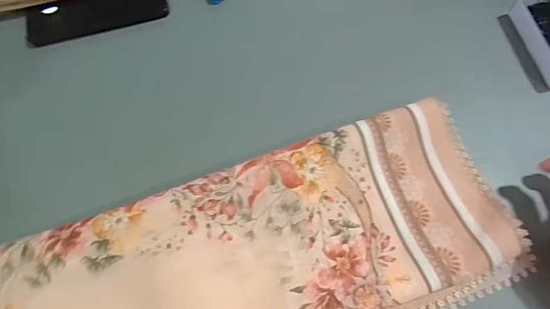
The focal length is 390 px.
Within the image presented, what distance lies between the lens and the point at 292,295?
1.114ft

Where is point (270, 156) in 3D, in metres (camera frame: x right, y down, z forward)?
(-0.004, 0.001, 0.375)

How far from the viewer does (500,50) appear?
1.424ft

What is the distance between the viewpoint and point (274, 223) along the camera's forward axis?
0.36 m

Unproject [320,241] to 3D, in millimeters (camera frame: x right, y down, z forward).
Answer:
(41, 79, 359)

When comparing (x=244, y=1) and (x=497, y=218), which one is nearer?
(x=497, y=218)

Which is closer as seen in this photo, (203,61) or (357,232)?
(357,232)

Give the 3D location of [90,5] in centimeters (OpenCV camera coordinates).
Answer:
(-22.5, -18.2, 47.3)

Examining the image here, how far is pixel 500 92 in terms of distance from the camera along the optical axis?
17.10 inches

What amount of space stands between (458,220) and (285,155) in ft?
0.55

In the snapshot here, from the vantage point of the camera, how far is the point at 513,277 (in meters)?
0.34

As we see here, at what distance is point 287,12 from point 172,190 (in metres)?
0.27

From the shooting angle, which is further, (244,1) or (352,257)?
(244,1)

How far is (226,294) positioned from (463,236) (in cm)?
21.2

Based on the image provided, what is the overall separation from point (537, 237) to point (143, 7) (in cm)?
48.5

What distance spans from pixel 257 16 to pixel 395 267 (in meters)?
0.33

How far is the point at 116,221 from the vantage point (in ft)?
1.17

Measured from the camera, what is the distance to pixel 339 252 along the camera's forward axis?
35.5 cm

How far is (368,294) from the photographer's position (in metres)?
0.33

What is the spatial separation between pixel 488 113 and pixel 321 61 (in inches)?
7.96

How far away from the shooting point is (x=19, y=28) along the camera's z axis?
46.0 centimetres
